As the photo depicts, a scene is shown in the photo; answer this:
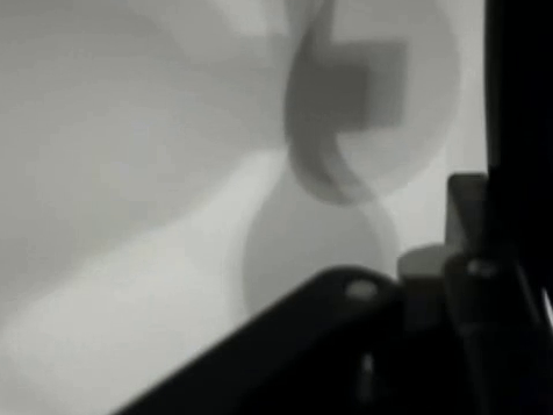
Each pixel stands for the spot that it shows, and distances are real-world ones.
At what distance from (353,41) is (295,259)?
0.245 feet

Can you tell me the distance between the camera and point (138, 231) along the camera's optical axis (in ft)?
0.856

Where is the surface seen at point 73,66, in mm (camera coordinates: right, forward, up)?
(-54, 232, 38)

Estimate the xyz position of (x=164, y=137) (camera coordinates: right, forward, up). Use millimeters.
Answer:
(-32, 247, 20)

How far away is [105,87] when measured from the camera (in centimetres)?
23.7

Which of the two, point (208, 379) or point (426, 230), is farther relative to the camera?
point (426, 230)

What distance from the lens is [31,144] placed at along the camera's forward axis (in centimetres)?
24.1

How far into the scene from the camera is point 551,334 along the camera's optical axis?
0.104 meters

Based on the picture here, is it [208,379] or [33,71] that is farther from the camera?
[33,71]

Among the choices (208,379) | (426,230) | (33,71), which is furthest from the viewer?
(426,230)

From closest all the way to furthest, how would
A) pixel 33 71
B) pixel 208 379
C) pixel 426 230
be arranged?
1. pixel 208 379
2. pixel 33 71
3. pixel 426 230

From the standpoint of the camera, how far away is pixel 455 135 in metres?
0.263

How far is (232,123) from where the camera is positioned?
249 millimetres

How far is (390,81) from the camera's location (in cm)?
25.0

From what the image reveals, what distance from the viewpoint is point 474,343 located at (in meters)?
0.101

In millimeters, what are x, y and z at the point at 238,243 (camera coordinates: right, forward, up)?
(-11, 269, -11)

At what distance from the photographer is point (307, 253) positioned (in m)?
0.276

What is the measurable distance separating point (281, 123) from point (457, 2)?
62mm

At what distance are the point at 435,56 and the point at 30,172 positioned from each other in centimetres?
12.0

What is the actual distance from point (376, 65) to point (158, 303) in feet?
0.331

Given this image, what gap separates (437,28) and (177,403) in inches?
6.77

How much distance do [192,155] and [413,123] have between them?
2.66 inches
